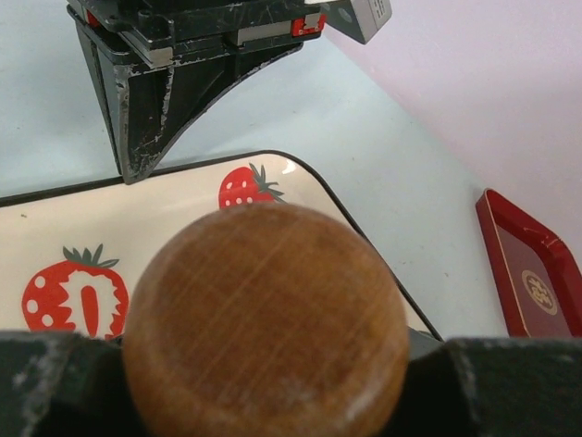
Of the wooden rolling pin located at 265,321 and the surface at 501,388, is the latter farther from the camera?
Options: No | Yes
No
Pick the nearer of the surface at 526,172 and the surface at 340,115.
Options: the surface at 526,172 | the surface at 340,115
the surface at 340,115
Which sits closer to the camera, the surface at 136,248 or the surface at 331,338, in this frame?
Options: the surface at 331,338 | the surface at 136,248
the surface at 331,338
